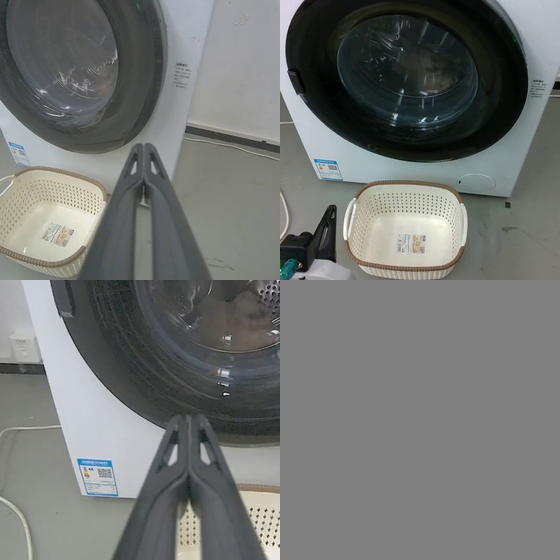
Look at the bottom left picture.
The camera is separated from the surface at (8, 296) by 107.1 cm.
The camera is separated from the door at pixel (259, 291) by 40.3 cm.
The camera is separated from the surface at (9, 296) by 107.0 cm.
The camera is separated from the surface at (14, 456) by 88.6 cm.
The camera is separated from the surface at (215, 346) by 46.3 cm.
